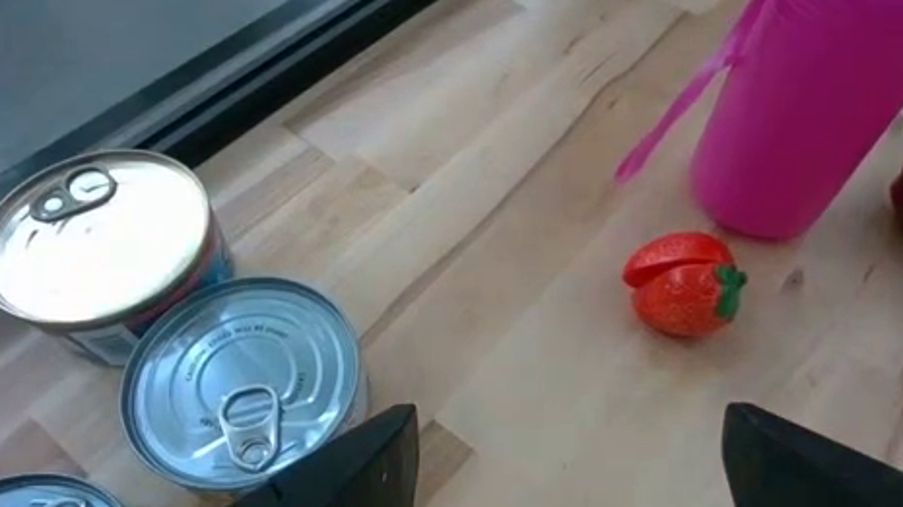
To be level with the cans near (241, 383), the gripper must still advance 0.112 metres.
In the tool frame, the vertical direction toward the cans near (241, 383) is down.
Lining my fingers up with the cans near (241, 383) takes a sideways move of 0.112 metres left.
